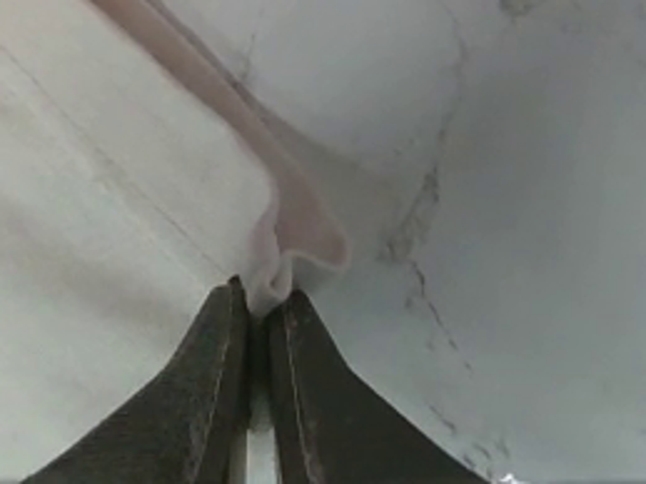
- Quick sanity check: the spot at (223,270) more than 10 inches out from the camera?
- No
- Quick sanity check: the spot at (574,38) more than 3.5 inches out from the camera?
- Yes
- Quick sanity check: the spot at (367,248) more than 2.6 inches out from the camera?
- Yes
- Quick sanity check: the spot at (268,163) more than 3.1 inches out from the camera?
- Yes
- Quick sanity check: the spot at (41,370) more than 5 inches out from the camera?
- Yes
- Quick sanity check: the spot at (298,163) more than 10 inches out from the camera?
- No
